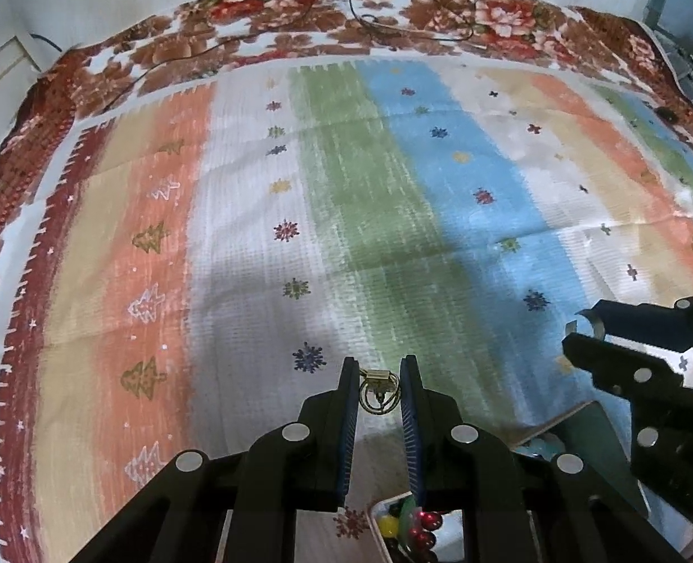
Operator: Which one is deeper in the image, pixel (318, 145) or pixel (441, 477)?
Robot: pixel (318, 145)
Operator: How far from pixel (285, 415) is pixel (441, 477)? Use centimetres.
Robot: 16.7 cm
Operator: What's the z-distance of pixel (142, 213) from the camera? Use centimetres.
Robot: 31.5 cm
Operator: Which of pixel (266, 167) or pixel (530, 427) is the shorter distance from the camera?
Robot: pixel (530, 427)
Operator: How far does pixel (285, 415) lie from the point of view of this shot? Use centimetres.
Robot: 21.5 cm
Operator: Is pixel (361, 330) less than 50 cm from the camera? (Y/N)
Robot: Y
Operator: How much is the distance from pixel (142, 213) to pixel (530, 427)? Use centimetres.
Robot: 40.3 cm
